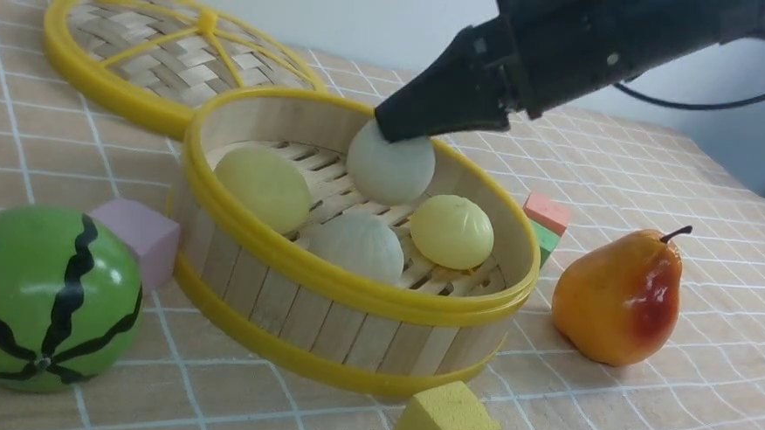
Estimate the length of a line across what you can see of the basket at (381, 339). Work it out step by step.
True size ≈ 19.5 cm
Opposite edges: (182, 167), (508, 326)
Apparent size = √((508 - 182)² + (326 - 167)²) = 363 px
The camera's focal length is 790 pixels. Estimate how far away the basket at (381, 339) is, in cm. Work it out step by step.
Depth = focal length · true size / apparent size = 790 · 19.5 / 363 = 42.4 cm
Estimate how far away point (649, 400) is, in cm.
52.8
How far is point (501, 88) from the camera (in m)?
0.433
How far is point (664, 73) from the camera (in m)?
1.073
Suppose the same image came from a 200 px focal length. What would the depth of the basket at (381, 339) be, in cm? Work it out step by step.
Depth = focal length · true size / apparent size = 200 · 19.5 / 363 = 10.7 cm
